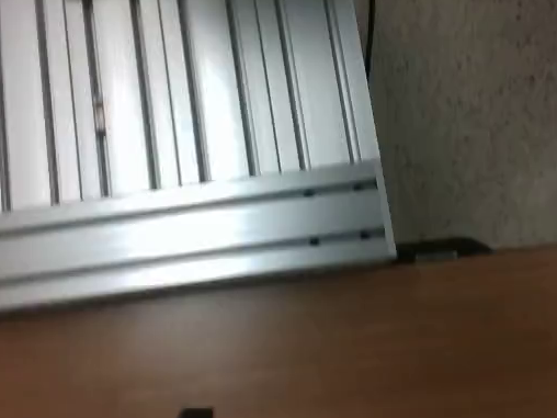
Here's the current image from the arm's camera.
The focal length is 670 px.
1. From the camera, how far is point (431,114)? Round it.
about 47 inches
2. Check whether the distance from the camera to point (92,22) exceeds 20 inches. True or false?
false
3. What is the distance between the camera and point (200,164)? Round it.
about 16 inches
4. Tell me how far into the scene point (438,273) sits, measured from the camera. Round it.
about 17 inches
